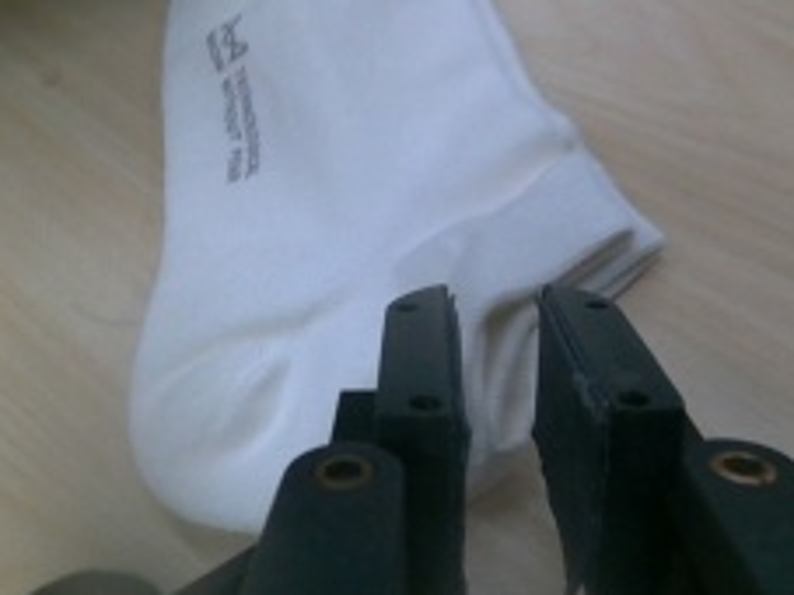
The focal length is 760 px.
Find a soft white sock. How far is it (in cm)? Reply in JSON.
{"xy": [383, 173], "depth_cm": 14.0}
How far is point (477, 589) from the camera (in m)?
0.119
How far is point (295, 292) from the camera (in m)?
0.132
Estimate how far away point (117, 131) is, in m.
0.181
